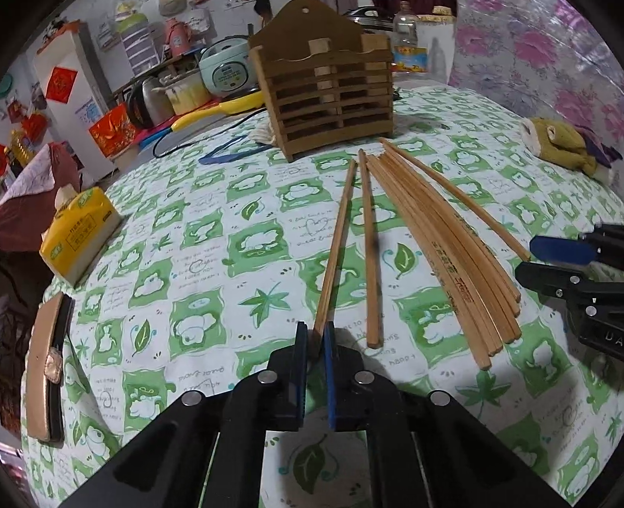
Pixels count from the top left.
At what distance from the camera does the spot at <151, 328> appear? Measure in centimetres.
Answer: ~14.2 cm
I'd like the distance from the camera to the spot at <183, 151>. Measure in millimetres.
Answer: ~388 mm
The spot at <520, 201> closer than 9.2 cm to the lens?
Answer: no
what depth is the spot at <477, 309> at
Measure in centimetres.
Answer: ~11.3 cm
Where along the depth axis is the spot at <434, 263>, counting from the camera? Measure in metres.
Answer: ~0.140 m
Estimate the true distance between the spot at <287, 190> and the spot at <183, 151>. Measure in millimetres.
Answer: ~309 mm
